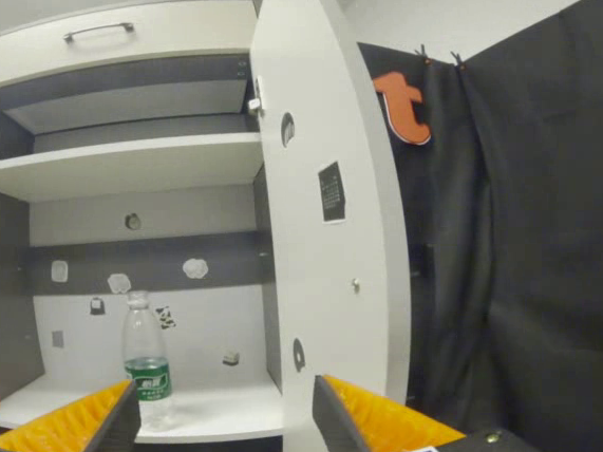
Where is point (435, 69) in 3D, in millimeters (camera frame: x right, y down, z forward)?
(515, -628, 1040)

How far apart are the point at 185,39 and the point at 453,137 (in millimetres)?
844

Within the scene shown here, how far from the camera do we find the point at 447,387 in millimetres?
876

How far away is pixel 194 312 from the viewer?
24.83 inches

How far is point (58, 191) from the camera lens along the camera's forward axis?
49.6 centimetres

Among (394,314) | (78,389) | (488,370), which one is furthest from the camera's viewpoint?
(488,370)

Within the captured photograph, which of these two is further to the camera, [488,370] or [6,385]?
[488,370]

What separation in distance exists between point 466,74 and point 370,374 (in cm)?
126.1

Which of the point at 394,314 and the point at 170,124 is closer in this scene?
the point at 394,314

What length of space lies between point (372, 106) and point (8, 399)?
0.65 m

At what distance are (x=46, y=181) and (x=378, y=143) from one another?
0.51 meters

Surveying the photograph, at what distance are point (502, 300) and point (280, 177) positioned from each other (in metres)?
0.85

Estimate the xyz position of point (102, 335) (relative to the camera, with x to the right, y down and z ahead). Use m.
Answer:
(-0.385, 0.249, 0.554)

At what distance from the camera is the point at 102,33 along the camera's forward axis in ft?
1.23

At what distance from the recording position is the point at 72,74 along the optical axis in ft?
1.22

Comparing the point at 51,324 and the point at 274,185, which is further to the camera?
the point at 51,324

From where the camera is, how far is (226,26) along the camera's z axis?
432 mm

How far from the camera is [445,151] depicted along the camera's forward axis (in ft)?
3.07

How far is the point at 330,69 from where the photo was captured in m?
0.21

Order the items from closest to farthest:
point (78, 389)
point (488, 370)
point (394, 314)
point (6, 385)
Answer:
1. point (394, 314)
2. point (6, 385)
3. point (78, 389)
4. point (488, 370)

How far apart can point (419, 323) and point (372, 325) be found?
76.1 centimetres

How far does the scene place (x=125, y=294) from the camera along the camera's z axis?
586mm

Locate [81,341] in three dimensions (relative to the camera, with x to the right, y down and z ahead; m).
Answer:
(-0.427, 0.265, 0.534)
